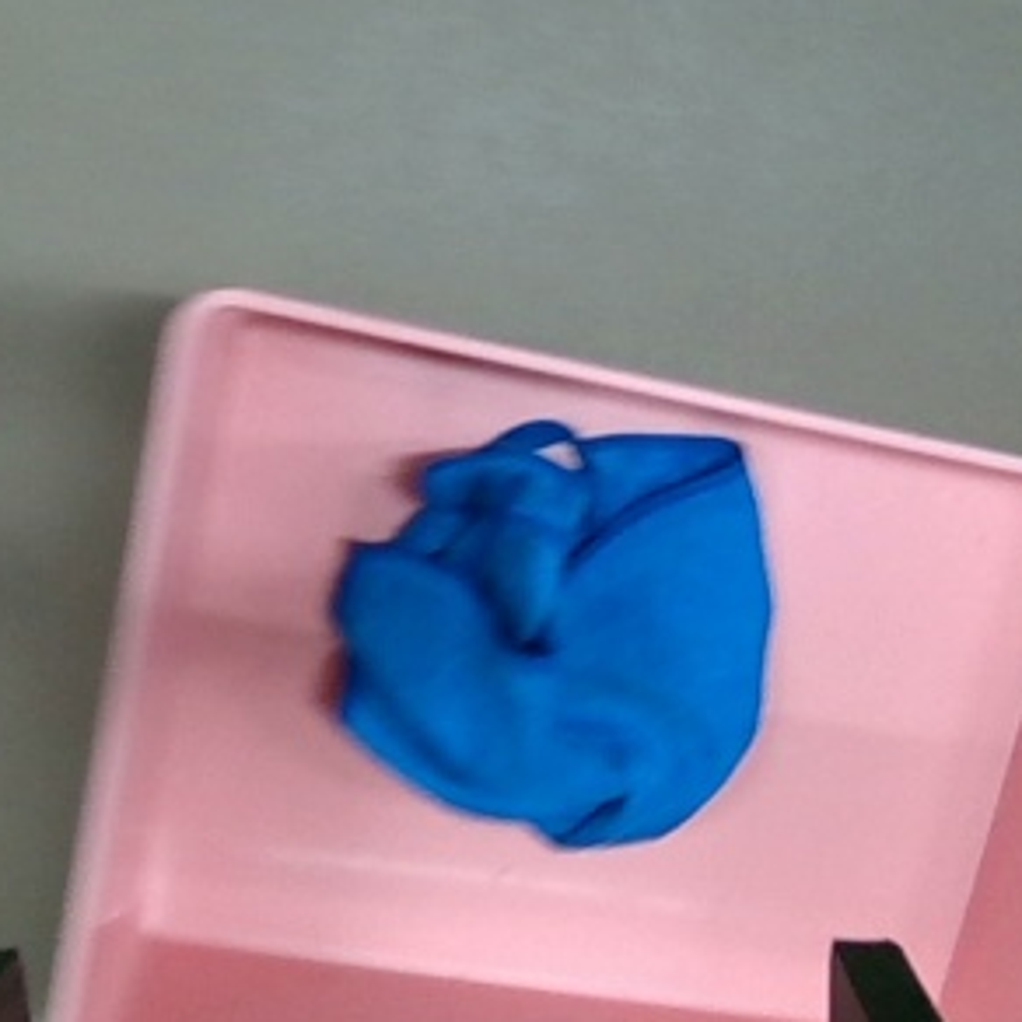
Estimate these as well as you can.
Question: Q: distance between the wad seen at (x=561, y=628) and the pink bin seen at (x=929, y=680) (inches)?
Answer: 6.1 in.

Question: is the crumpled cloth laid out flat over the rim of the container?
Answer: no, it's bunched up inside the container, not draped over the rim.

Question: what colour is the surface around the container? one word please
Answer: grey

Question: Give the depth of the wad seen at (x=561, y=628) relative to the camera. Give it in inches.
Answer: 16.4 in.

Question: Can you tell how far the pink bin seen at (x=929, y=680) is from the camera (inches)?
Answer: 19.2 in.

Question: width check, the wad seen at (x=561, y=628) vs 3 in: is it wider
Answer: Yes.

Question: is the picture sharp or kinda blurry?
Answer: it's a bit blurry, with soft edges and not much fine detail.

